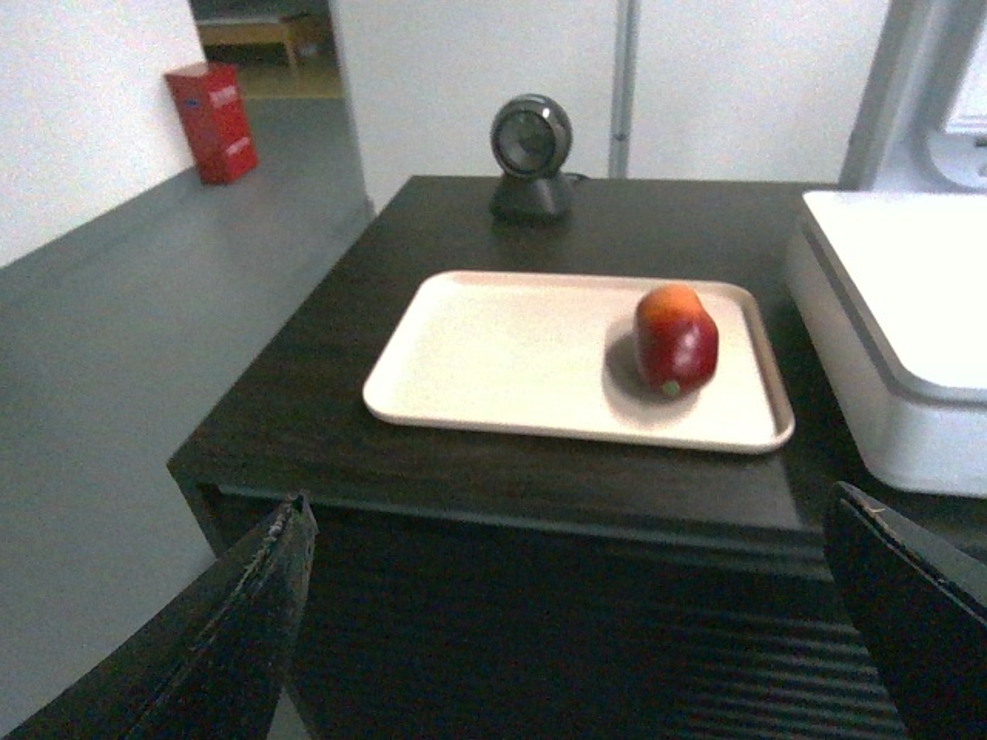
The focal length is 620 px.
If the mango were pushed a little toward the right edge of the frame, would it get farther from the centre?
Yes
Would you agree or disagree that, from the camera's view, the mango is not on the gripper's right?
Disagree
